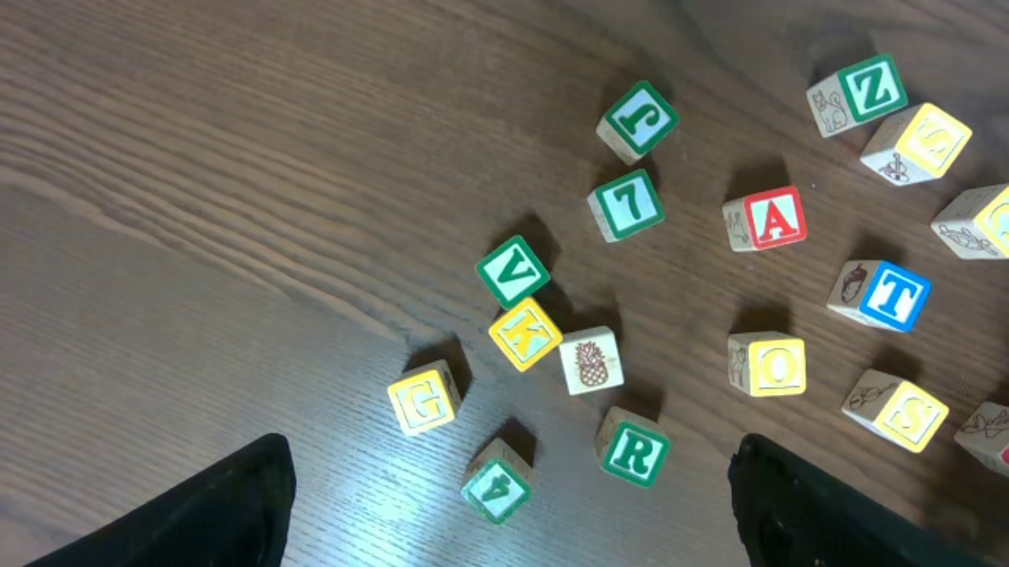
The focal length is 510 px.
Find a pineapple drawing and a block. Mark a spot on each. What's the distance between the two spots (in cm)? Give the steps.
Pineapple drawing: at (593, 375), depth: about 27.7 cm
Block: at (888, 403), depth: about 27.3 cm
Difference across the image: about 15.9 cm
Depth difference = 27.7 - 27.3 = 0.4 cm
Straight-line distance = sqrt(difference across the image^2 + depth difference^2) = sqrt(15.9^2 + 0.4^2) = 15.9 cm
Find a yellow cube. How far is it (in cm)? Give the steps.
Pixel: (527, 336)
Edges: (507, 312), (543, 356)
Size in the image = sqrt((543 - 507)^2 + (356 - 312)^2) = 57 px
Actual size: about 3.1 cm
Distance = focal length * actual size / size in the image = 510 * 3.1 / 57 = 27.7 cm
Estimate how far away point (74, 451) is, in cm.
31.9
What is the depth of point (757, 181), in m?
0.300
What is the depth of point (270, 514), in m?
0.089
